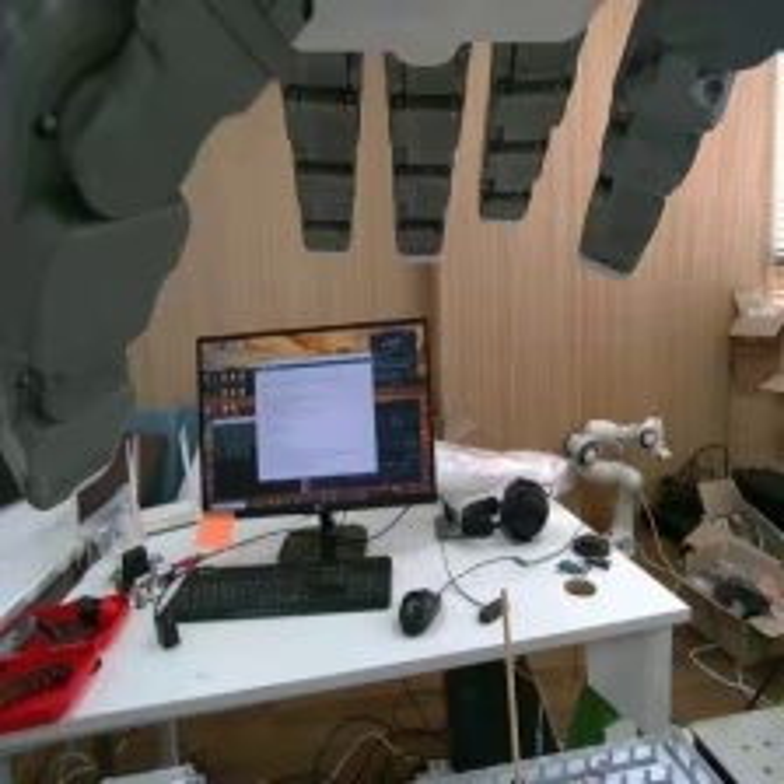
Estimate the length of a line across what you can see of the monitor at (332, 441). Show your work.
Physical size: about 52.9 cm
Endpoints: (200, 451), (431, 434)
Size in pixels = sqrt((431 - 200)^2 + (451 - 434)^2) = 232 px
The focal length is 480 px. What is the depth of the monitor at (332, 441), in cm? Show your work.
Depth = focal length * physical size / size in pixels = 480 * 52.9 / 232 = 109.4 cm
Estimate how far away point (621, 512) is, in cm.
266.9
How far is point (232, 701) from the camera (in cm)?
72.2
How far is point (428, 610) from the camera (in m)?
0.830
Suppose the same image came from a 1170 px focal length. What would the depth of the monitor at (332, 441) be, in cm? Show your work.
Depth = focal length * physical size / size in pixels = 1170 * 52.9 / 232 = 266.8 cm
